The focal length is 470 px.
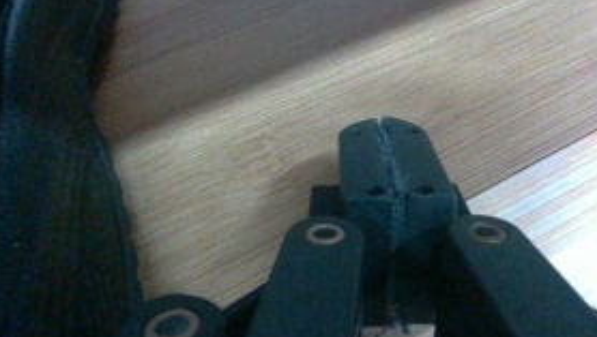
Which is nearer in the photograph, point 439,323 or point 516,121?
point 439,323

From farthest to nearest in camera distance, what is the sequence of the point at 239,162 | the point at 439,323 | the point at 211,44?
the point at 211,44
the point at 239,162
the point at 439,323

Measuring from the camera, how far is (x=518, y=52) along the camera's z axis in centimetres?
13.2

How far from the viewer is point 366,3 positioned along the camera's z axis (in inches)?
5.84

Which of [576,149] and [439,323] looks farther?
[576,149]

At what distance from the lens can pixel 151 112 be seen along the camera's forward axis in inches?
5.36

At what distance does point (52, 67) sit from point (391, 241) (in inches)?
3.60

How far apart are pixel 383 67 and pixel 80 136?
0.268 ft

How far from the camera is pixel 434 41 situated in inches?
5.42

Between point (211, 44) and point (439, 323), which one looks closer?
point (439, 323)

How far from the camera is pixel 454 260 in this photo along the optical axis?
0.226 feet

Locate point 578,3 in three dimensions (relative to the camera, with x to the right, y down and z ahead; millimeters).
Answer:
(89, -53, 139)

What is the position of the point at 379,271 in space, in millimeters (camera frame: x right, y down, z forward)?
(14, 18, 80)

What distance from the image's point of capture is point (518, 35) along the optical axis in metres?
0.135

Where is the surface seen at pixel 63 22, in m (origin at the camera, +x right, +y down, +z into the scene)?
(-0.062, -0.039, 0.127)

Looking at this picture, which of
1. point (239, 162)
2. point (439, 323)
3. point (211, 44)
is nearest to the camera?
point (439, 323)

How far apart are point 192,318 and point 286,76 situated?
91 mm

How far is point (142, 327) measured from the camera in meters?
0.059

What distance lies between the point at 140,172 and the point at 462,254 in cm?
9.0

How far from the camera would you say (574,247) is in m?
0.104

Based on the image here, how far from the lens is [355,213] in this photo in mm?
77

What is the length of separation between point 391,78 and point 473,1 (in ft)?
0.138
